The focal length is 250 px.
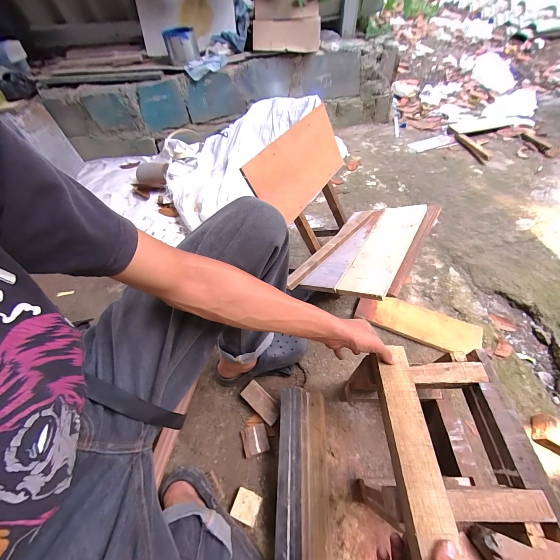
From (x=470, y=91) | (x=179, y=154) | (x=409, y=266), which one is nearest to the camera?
(x=409, y=266)

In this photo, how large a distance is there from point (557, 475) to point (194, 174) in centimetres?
162.1

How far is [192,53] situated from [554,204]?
176.2cm

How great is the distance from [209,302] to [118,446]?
228 millimetres

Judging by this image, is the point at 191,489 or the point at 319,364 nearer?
the point at 191,489

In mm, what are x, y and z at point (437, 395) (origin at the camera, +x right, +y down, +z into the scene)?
(379, 277, 597)

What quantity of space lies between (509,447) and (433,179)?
3.819 feet

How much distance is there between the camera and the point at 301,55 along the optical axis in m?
1.23

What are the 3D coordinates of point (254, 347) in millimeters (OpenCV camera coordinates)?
(-61, 159, 579)

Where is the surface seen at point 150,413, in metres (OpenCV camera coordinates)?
(-0.187, 0.193, 0.356)

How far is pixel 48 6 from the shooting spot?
123.7cm

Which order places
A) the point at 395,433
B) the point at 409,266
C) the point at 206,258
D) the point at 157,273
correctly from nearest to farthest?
the point at 157,273 → the point at 206,258 → the point at 395,433 → the point at 409,266

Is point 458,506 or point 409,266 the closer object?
point 458,506

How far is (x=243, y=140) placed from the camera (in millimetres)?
1318

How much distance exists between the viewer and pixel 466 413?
2.072 ft

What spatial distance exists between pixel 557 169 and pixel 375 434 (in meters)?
1.56

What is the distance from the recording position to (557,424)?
573mm

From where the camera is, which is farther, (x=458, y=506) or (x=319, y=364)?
(x=319, y=364)

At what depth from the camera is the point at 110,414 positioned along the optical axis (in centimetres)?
33.6

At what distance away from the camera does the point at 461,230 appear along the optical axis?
990 mm

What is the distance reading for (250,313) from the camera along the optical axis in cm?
34.7

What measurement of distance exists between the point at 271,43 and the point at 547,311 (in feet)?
5.04

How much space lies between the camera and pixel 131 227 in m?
0.26
